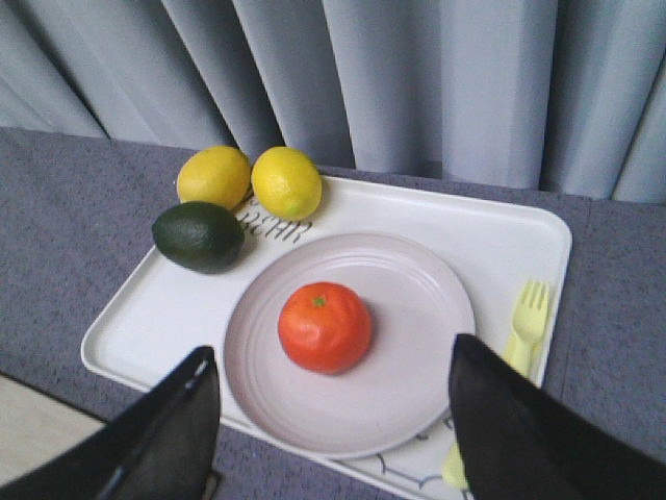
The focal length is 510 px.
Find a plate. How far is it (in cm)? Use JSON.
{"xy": [355, 414], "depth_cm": 37.7}
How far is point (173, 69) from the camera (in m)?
0.556
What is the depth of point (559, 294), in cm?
38.9
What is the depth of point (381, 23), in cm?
45.0
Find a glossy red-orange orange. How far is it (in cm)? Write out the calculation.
Pixel: (325, 325)
Opposite edges: (278, 328), (370, 328)
Span in pixels = 370 - 278 = 92 px
Real span ≈ 6.9 cm
Depth = focal length × real span / span in pixels = 510 × 6.9 / 92 = 38.2 cm
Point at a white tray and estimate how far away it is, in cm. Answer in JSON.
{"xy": [170, 309], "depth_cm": 48.3}
